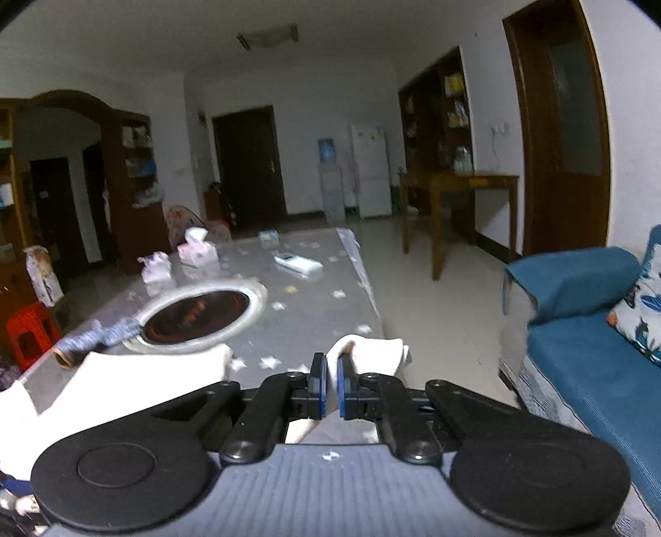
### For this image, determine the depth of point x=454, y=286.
about 2.09 metres

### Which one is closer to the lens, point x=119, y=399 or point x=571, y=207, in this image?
point x=119, y=399

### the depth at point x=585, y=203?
about 1.39 metres

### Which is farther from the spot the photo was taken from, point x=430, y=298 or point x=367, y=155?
point x=367, y=155

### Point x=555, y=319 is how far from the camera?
about 0.84 metres

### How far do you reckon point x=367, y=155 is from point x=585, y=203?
about 3.33 metres

